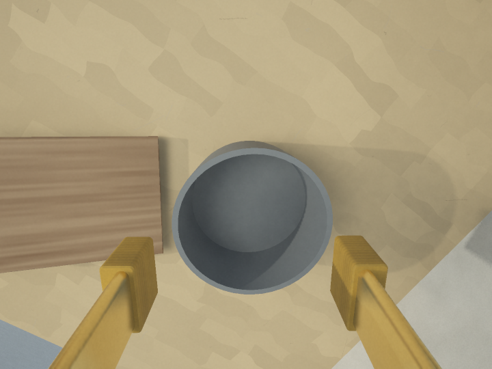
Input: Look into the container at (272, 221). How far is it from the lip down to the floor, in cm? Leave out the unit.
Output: 3.5
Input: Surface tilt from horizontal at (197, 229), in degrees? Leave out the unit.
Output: 83
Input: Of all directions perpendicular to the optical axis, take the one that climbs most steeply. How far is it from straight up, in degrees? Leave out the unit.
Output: 71
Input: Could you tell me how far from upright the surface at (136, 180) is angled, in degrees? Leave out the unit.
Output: 74
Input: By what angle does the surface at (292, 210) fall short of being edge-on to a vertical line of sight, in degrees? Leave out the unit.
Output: 90
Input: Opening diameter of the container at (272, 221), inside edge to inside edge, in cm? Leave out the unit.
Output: 7.8
